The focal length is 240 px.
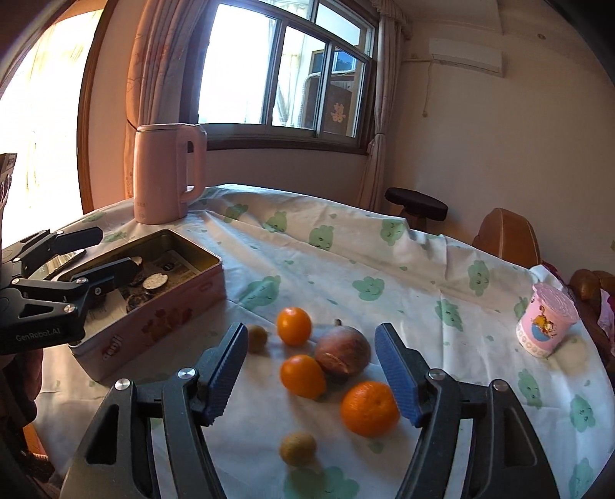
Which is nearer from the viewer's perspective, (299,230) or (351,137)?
(299,230)

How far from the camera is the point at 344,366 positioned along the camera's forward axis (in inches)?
6.72

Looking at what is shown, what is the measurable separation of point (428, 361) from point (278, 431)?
0.17m

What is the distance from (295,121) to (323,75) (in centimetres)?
49.1

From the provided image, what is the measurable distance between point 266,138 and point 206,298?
138.4cm

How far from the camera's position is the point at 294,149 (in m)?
1.53

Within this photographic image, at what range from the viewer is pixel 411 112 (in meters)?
1.93

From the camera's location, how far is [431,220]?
2.24m

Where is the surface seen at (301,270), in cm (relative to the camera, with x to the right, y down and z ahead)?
(-1.2, 0.8, 34.3)

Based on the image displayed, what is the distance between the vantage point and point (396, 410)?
13.9cm

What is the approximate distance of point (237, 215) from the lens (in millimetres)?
447

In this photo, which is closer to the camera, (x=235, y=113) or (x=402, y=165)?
(x=235, y=113)

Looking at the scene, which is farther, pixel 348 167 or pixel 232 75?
pixel 348 167

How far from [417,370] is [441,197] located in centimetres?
250.2

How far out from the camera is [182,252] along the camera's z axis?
1.027 feet

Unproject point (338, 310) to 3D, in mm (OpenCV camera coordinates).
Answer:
(33, 54, 273)

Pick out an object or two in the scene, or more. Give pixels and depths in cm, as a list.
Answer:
- bench [419, 203]: 177.4 cm
- larger orange [369, 408]: 13.9 cm
- brownish-purple fruit [343, 352]: 17.4 cm
- small orange [303, 375]: 16.7 cm

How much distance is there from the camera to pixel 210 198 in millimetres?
490
